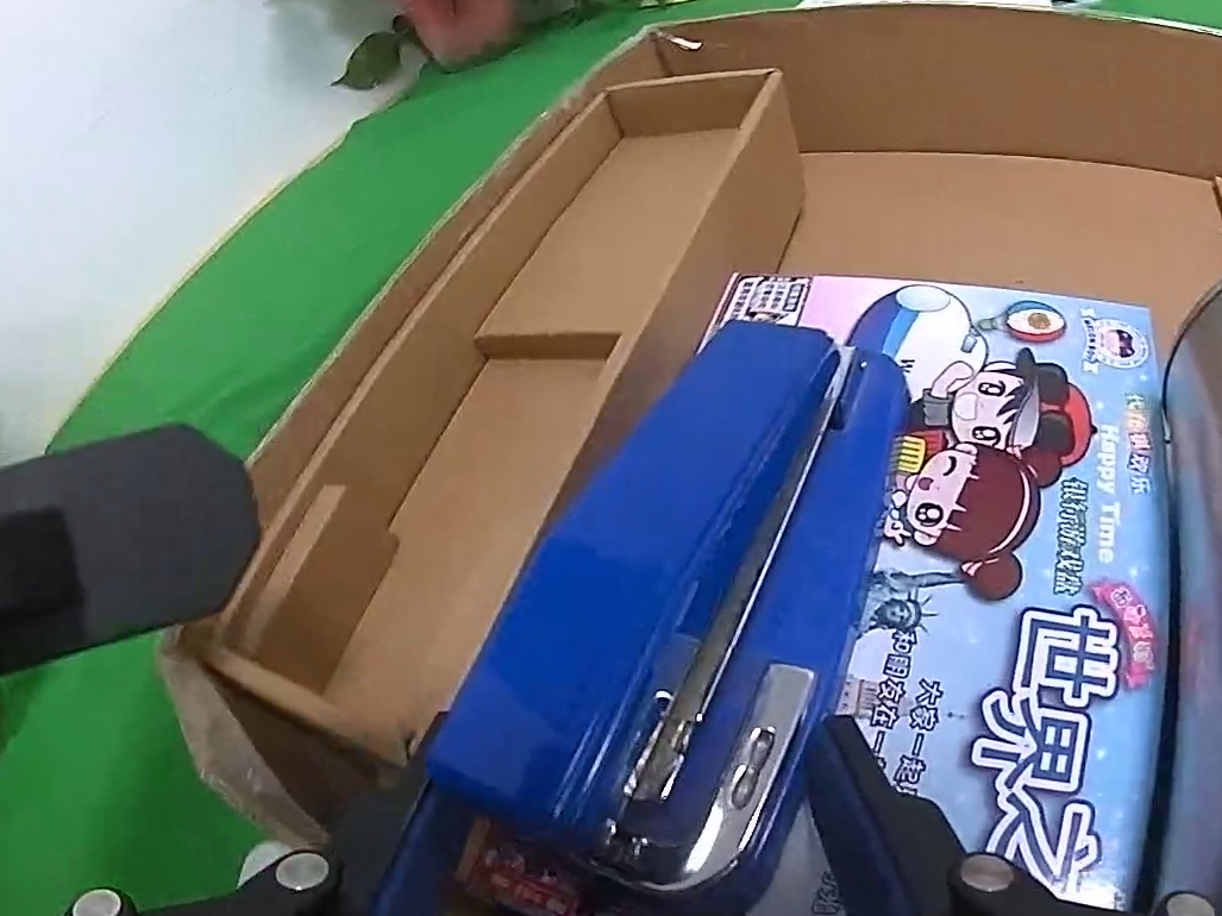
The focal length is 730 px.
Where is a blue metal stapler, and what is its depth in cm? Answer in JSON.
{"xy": [651, 681], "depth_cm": 10.8}
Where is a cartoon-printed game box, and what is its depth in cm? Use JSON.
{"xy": [1002, 687], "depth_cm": 11.6}
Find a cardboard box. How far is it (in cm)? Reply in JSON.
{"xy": [1108, 160], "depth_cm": 23.8}
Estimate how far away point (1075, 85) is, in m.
0.221
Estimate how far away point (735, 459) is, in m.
0.132
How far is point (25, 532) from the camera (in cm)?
7.2
